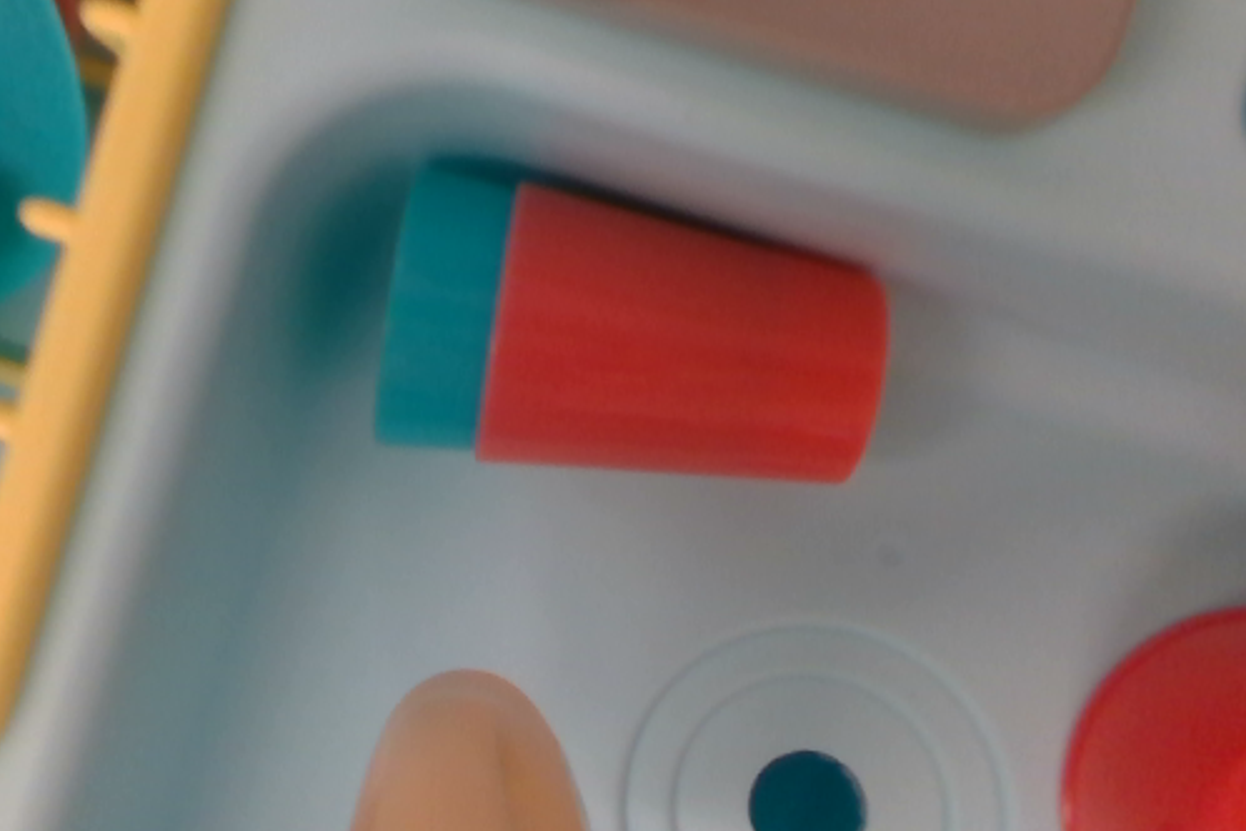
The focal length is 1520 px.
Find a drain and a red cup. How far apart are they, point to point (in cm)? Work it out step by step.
Drain: pixel (811, 807), depth: about 24.1 cm
Red cup: pixel (1179, 797), depth: about 20.6 cm
Difference across the image: about 4.3 cm
Depth difference = 24.1 - 20.6 = 3.5 cm
Straight-line distance = sqrt(difference across the image^2 + depth difference^2) = sqrt(4.3^2 + 3.5^2) = 5.5 cm
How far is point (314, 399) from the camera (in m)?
0.236
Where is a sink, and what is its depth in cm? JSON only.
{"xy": [241, 596], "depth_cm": 23.5}
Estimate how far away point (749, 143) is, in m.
0.184
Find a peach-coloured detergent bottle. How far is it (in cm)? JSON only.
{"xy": [471, 822], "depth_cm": 15.0}
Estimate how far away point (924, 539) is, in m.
0.239
